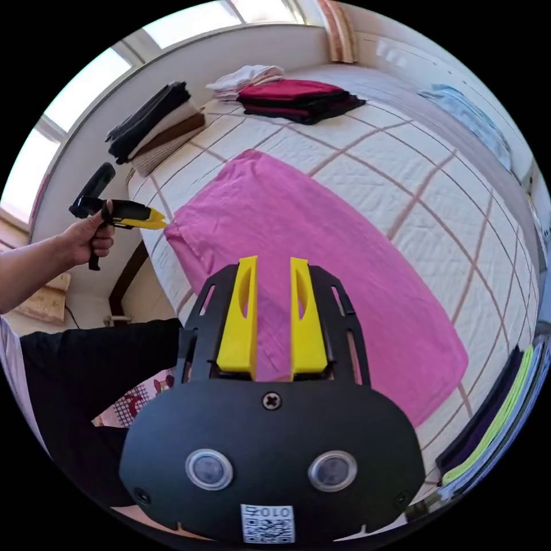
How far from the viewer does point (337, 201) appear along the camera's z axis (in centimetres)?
21.2

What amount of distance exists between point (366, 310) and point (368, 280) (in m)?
0.04

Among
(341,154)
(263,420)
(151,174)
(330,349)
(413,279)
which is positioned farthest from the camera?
(151,174)

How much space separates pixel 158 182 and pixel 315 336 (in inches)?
22.73

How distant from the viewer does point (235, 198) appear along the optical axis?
0.826 ft

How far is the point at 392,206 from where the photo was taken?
19.1cm

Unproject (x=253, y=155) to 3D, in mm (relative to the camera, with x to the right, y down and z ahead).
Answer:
(-45, -263, 273)

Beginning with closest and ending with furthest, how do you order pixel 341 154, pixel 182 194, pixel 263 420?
1. pixel 263 420
2. pixel 341 154
3. pixel 182 194

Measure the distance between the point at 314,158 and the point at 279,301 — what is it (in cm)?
26.0

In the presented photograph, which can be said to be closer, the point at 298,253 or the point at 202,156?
the point at 298,253

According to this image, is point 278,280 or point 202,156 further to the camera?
point 202,156

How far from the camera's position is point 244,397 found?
0.05 metres

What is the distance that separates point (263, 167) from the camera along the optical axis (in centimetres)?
25.9

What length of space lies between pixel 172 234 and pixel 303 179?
250 millimetres

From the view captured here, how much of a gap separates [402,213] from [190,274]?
34.6 centimetres

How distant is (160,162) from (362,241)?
0.70 meters

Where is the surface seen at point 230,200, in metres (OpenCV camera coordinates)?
(-0.079, -0.143, 0.253)

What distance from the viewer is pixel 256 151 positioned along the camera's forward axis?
0.900 ft

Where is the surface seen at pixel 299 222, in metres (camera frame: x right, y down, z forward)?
(0.034, -0.085, 0.219)

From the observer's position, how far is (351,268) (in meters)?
0.19

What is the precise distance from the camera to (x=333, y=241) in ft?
0.67

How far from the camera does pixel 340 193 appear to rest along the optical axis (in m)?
0.21

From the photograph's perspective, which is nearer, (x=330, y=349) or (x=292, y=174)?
(x=330, y=349)
